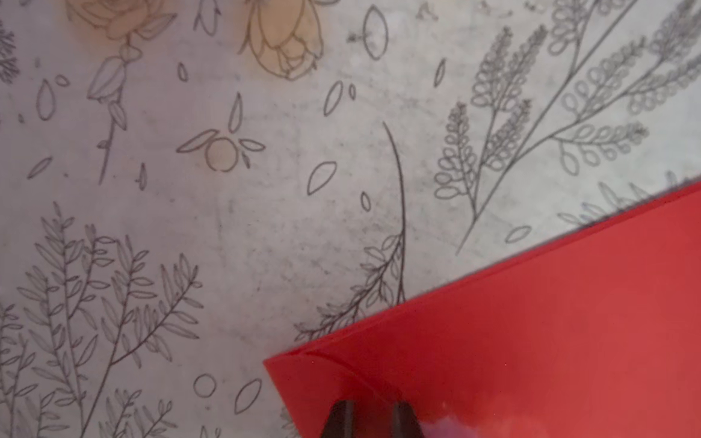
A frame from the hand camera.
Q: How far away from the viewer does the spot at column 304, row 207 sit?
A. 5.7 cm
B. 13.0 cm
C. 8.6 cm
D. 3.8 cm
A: C
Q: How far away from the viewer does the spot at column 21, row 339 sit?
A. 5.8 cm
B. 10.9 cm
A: B
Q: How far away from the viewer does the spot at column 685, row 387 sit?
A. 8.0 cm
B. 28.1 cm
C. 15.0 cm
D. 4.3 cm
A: A
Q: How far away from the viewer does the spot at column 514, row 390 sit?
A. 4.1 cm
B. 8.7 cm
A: B
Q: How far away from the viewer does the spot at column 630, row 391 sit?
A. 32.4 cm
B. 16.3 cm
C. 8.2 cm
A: C
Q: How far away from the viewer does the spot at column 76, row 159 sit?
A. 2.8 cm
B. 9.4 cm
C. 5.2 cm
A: B
